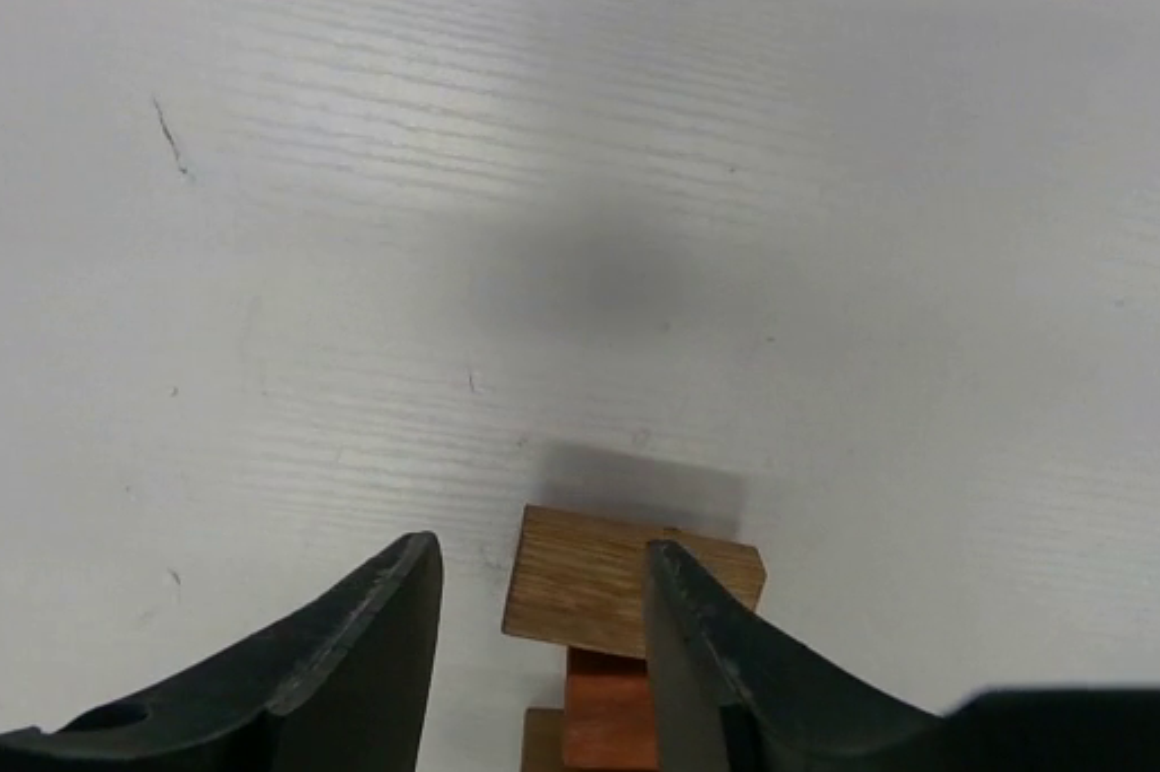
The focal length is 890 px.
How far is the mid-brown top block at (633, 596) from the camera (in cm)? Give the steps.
True span ≈ 3.2 cm
Edges: (624, 655), (646, 524)
Span in the image = √((646 - 624)² + (655 - 524)²) = 133 px
Depth = focal length × true span / span in the image = 890 × 3.2 / 133 = 21.4 cm
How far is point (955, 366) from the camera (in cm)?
22.0
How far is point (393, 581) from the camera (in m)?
0.119
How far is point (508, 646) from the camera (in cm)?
25.0
